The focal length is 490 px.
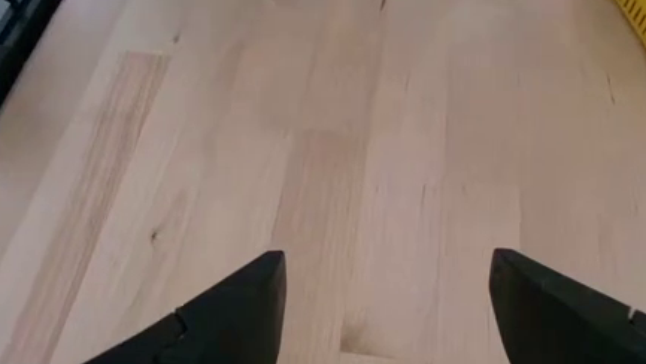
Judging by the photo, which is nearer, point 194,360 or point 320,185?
point 194,360

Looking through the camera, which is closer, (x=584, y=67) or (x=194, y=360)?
(x=194, y=360)

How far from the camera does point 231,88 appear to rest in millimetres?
322

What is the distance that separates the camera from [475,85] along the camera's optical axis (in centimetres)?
32.4

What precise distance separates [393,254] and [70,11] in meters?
0.286

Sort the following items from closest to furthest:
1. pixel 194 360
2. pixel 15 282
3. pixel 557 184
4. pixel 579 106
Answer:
pixel 194 360 < pixel 15 282 < pixel 557 184 < pixel 579 106

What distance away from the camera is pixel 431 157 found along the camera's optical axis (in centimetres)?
29.7

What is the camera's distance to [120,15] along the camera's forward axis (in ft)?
1.158

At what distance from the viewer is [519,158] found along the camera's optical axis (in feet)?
0.971

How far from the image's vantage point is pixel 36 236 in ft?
0.897

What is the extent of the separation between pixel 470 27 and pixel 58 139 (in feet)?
0.938

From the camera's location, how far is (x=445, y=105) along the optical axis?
31.5cm

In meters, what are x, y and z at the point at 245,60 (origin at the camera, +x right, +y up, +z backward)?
(-0.052, 0.082, -0.333)

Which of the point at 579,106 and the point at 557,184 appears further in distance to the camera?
the point at 579,106

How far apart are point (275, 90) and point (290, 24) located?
59 millimetres

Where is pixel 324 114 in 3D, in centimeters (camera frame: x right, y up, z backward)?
(0.1, 4.3, -31.2)

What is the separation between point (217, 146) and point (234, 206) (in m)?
0.043

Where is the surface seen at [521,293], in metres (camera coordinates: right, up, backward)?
(0.037, -0.021, -0.088)

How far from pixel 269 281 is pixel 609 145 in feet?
0.953

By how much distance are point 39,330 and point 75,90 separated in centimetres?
15.3

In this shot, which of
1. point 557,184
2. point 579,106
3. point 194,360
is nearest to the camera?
point 194,360

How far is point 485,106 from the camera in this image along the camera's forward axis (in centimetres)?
31.5

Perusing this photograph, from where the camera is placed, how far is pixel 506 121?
31.0 centimetres
